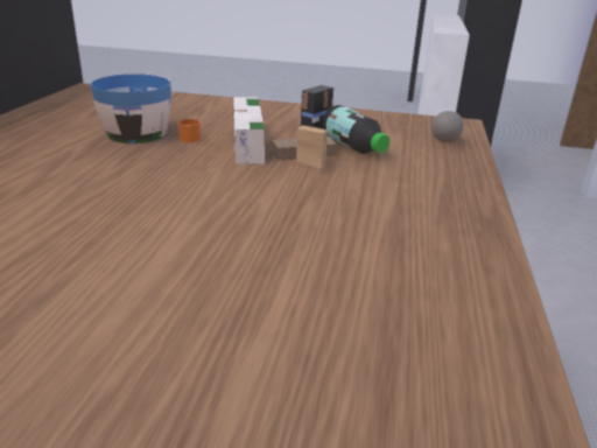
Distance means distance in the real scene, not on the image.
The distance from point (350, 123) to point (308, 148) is 103 mm.
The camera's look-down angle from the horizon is 28 deg.
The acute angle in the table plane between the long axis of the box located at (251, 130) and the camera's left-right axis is 83 deg.
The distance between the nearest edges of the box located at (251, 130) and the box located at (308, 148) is 52 mm.
